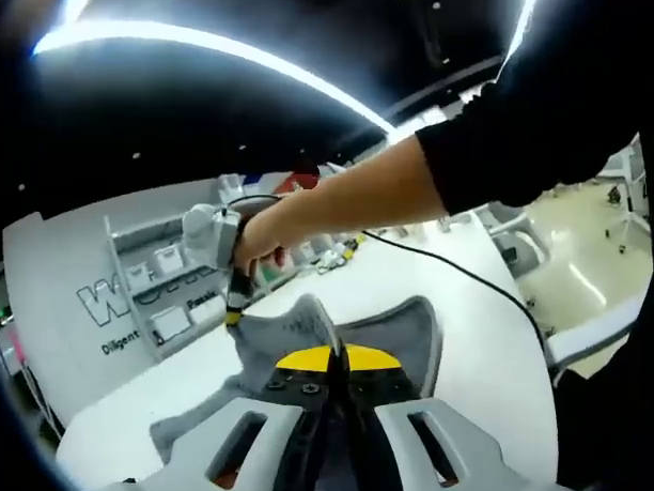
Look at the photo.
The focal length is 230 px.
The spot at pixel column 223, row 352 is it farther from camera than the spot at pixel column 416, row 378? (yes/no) Yes
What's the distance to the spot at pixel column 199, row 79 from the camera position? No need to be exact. 1.5 metres
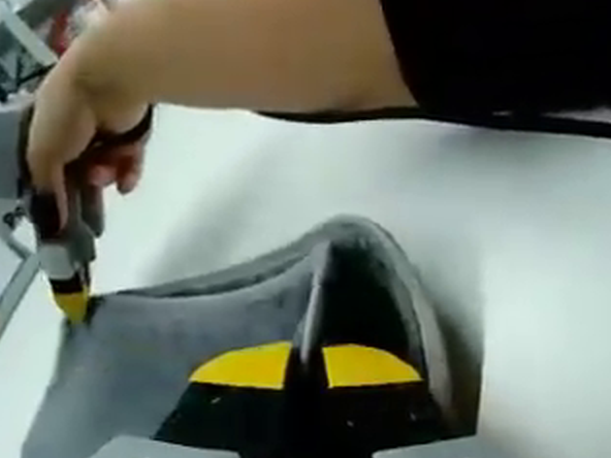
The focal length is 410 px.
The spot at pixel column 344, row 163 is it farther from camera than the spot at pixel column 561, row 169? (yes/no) Yes
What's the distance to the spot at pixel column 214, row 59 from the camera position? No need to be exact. 0.2 metres
